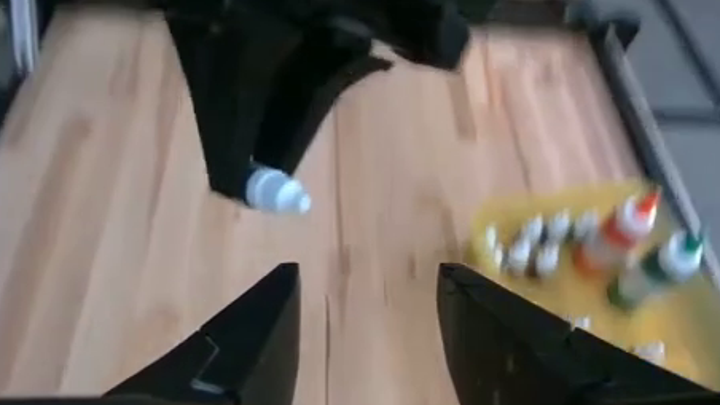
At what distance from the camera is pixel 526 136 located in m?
0.630

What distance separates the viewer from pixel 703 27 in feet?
7.404

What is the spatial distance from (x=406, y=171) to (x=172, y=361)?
525mm

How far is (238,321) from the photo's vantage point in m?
0.078

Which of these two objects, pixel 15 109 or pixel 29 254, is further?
pixel 15 109

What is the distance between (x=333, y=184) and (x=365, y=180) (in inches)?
1.39

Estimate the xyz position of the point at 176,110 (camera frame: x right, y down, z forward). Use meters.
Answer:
(-0.216, -0.107, 0.596)

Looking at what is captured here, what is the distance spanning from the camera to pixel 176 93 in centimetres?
61.1

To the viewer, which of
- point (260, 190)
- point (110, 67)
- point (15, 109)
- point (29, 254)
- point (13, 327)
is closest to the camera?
point (260, 190)

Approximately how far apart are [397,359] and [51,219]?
0.364 meters

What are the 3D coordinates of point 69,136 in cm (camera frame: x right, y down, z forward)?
(-32.4, -7.4, 55.8)

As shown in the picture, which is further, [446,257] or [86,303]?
[446,257]

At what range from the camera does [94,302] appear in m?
0.459

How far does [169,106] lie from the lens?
598mm

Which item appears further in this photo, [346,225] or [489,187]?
[489,187]

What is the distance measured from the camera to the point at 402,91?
0.651 m

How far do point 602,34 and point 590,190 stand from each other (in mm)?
331

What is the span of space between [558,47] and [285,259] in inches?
19.40

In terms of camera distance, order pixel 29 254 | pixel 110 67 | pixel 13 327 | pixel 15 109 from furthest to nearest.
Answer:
pixel 110 67 > pixel 15 109 > pixel 29 254 > pixel 13 327

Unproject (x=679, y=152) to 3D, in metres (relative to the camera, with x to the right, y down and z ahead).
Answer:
(1.090, -0.172, 1.831)

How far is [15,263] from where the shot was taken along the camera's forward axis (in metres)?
0.470

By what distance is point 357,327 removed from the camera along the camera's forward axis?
476 millimetres

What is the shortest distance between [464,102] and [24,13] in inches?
21.54
